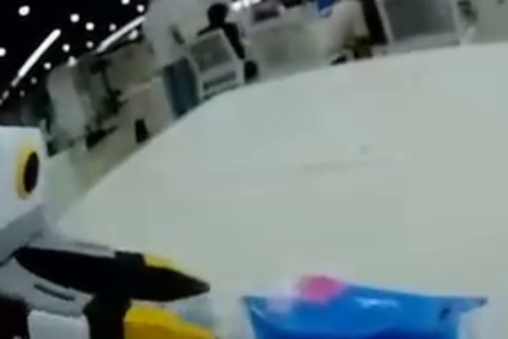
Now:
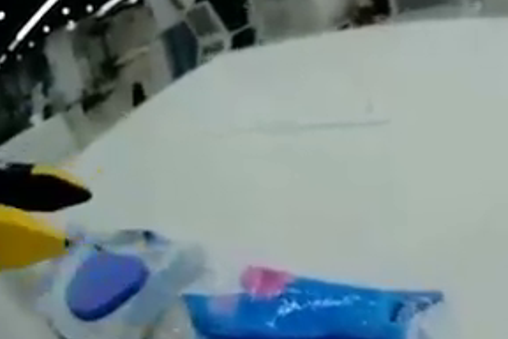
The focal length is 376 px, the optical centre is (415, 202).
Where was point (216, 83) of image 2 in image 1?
[220, 120]
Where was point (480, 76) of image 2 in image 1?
[483, 103]
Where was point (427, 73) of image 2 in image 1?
[430, 102]
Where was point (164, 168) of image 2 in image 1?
[175, 207]
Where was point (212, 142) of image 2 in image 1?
[221, 179]
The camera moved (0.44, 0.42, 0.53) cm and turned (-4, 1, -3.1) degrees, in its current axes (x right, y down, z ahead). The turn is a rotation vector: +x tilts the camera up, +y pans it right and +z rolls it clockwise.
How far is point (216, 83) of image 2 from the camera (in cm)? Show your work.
In image 1: (220, 120)
Lens distortion: too large to triangulate
Depth ≈ 71.7 cm
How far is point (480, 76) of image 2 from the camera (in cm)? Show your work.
In image 1: (483, 103)
Lens distortion: too large to triangulate
Depth ≈ 48.5 cm
